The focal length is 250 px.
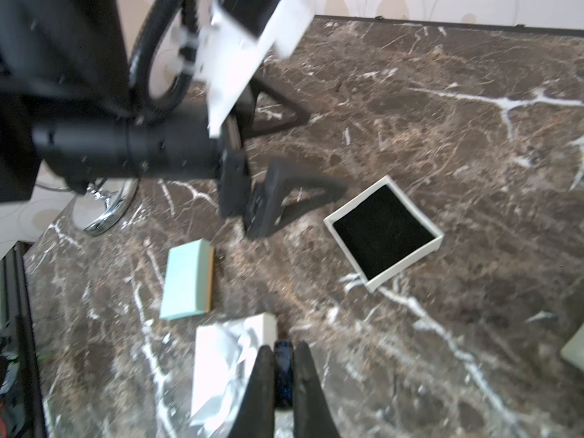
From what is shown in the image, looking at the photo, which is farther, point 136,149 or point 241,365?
point 241,365

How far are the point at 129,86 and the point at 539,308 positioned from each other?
311 mm

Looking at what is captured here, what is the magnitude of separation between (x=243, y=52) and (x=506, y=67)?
301mm

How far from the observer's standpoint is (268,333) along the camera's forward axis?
22.7cm

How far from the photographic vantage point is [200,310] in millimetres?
268

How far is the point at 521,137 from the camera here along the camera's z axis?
0.241 m

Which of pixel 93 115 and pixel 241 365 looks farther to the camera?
pixel 241 365

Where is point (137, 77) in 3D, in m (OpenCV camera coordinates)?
(-0.088, -0.074, 0.134)

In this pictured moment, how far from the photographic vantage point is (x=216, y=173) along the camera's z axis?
0.599ft

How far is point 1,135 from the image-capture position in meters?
0.121

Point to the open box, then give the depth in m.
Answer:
(406, 263), 0.213 m

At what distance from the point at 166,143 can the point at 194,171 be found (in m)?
0.025

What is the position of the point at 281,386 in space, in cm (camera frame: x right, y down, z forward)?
(-0.4, 4.9, 7.7)

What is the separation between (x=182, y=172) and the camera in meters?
0.175

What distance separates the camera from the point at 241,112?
186mm

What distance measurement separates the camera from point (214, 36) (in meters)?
0.139

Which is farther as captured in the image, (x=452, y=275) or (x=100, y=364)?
(x=100, y=364)

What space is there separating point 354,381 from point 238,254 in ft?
0.573
